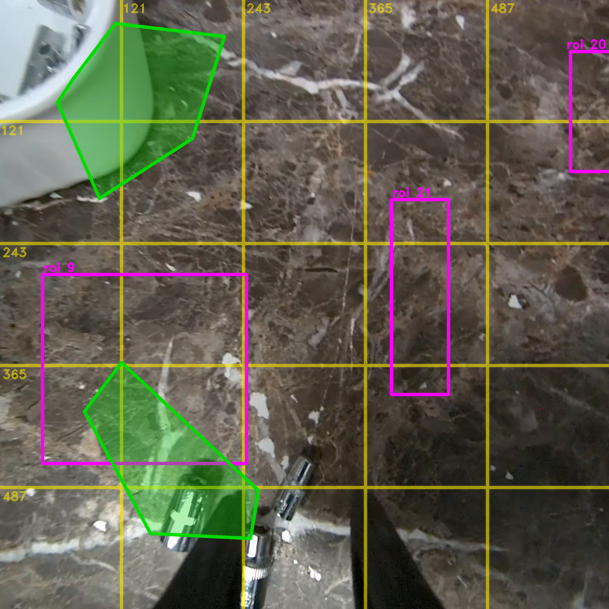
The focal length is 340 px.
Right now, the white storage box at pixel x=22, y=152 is 17.5cm from the gripper tips.
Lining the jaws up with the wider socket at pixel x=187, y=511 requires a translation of 4.7cm to the left and 5.3cm down.
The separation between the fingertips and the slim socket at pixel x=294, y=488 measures 6.7cm.
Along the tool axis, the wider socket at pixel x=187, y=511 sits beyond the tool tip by 3.5cm.
